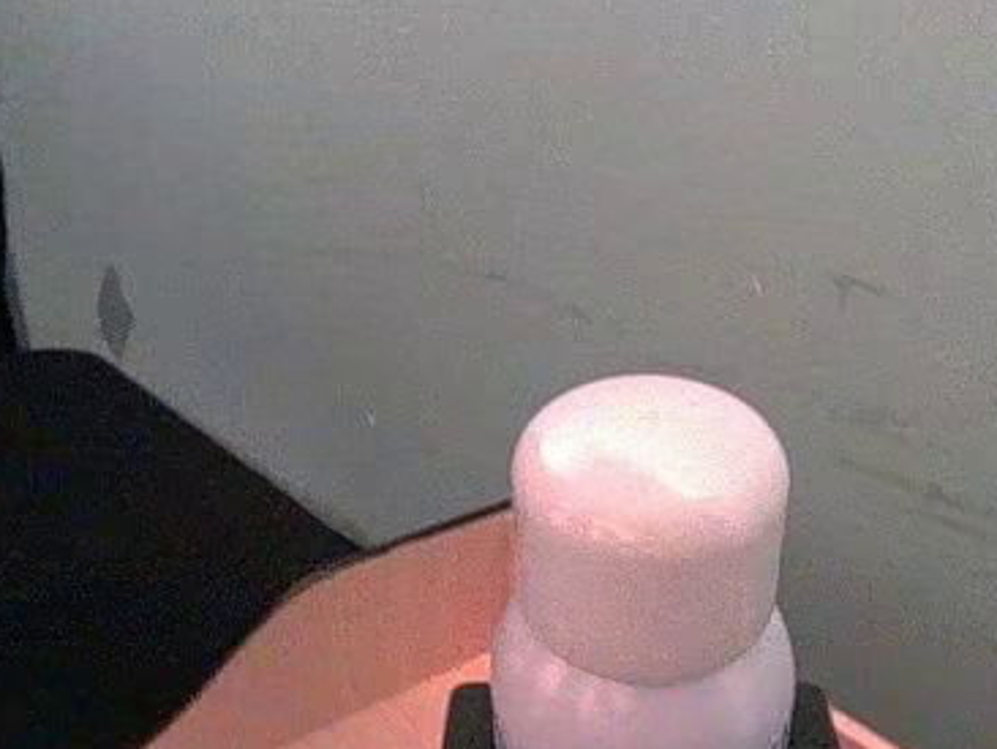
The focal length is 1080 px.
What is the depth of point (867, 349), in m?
0.34
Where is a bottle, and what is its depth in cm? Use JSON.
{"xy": [638, 655], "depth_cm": 12.4}
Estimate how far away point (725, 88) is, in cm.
35.5
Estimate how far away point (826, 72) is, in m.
0.33
